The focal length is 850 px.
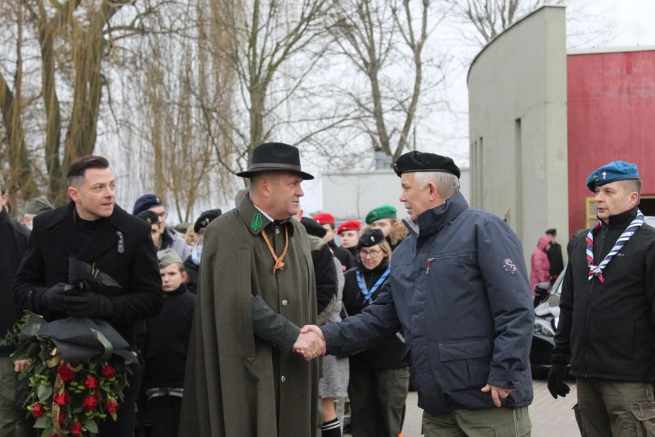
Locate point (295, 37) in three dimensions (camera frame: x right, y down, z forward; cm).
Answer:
(-72, -410, 1937)

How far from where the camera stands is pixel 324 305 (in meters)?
6.31

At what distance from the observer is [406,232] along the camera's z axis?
8.05 metres

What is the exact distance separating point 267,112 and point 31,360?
13974 millimetres

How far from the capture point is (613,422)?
204 inches

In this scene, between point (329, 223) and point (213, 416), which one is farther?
point (329, 223)

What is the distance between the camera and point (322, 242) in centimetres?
646

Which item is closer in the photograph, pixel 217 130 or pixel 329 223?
pixel 329 223

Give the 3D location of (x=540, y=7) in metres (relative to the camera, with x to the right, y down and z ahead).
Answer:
(4.79, -4.76, 19.25)

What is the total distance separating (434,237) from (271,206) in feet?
3.50

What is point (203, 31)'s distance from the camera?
16540mm

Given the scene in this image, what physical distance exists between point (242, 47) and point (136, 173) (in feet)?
13.2

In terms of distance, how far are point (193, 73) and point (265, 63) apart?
8.49 feet

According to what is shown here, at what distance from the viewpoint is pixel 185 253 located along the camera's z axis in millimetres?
8808

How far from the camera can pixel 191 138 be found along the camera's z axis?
16617 millimetres

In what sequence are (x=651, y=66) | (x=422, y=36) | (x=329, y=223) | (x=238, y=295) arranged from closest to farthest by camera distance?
1. (x=238, y=295)
2. (x=329, y=223)
3. (x=651, y=66)
4. (x=422, y=36)

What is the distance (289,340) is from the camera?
473cm

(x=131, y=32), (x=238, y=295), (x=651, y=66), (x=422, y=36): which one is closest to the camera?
(x=238, y=295)

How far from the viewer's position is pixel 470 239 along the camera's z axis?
426 centimetres

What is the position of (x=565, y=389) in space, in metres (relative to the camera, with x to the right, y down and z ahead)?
(1.56, 1.12, 5.58)

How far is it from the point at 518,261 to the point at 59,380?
2.68 m

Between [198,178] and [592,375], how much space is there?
12.2 metres

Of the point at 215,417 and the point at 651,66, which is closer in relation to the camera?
the point at 215,417
